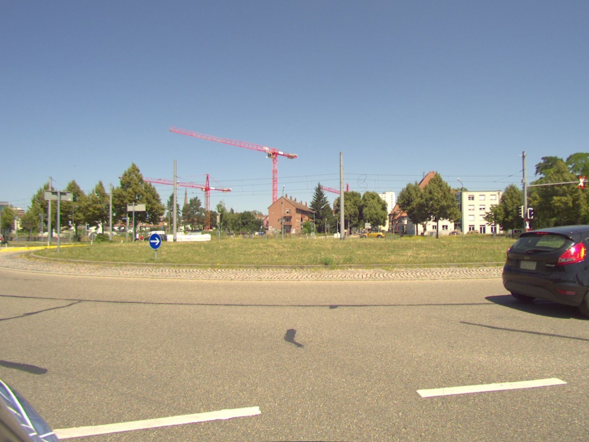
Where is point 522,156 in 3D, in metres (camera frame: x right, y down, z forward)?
(22.35, -6.09, 35.08)

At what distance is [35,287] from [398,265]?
996 cm

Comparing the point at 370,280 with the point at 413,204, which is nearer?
the point at 370,280

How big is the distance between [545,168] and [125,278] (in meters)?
68.0

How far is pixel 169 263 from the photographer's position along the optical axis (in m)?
13.1

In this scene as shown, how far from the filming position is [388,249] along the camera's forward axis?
18.2m

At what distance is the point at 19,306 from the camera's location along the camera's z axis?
23.2 feet

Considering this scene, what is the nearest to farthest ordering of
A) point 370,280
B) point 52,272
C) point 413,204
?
point 370,280 → point 52,272 → point 413,204

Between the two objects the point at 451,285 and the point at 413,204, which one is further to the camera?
the point at 413,204

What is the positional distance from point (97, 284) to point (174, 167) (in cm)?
3140

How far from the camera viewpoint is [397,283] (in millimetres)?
9086

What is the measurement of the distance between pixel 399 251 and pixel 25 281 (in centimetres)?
1394

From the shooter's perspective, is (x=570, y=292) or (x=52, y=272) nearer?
(x=570, y=292)

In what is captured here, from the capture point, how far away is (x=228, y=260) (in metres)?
13.3

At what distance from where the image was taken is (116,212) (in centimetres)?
7141

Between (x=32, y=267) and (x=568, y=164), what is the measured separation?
68.3 m

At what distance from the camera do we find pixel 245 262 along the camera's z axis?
41.9 feet

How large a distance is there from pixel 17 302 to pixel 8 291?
1903mm

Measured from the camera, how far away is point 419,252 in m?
15.8

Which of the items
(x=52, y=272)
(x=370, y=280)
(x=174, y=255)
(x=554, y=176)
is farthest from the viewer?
(x=554, y=176)

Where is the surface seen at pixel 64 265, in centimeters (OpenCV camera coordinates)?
(-891, 169, 1462)

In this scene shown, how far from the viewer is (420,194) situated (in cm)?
6841

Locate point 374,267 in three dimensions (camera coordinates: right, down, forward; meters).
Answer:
(2.50, 1.41, 11.40)
